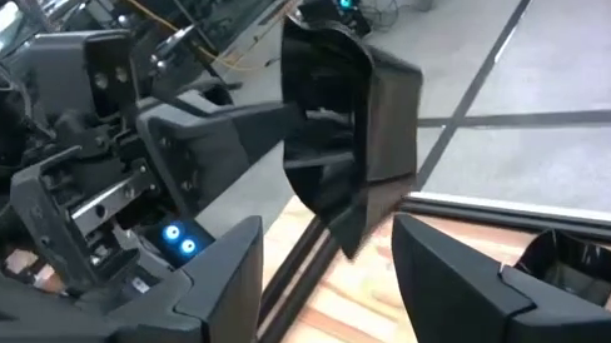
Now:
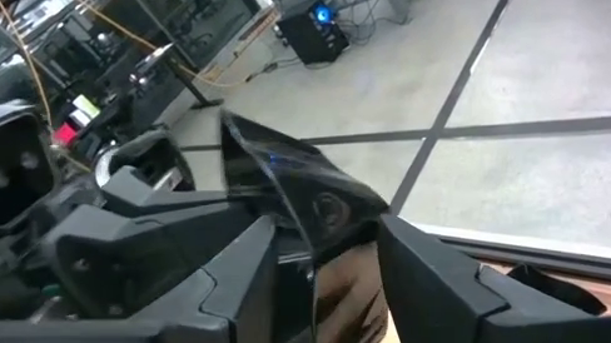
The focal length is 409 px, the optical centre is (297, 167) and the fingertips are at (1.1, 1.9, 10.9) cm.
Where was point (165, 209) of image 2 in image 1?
[231, 111]
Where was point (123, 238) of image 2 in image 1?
[197, 126]
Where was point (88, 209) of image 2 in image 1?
[169, 107]
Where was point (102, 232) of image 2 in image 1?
[180, 120]
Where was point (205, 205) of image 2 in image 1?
[265, 106]
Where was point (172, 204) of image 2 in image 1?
[236, 109]
